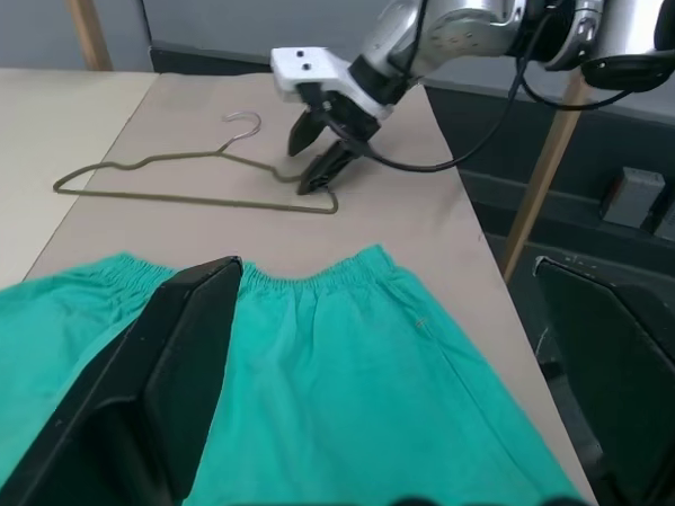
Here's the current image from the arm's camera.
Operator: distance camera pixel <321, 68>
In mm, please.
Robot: Maybe 386 millimetres.
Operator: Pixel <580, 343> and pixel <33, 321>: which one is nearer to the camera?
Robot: Pixel <580, 343> is the nearer one.
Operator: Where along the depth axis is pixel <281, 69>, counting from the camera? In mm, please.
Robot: 379 millimetres.
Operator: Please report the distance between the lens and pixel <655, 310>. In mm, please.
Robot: 71 millimetres or so.
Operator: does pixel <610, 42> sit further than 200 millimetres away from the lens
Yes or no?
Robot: Yes.
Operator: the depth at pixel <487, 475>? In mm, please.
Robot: 244 millimetres, roughly.
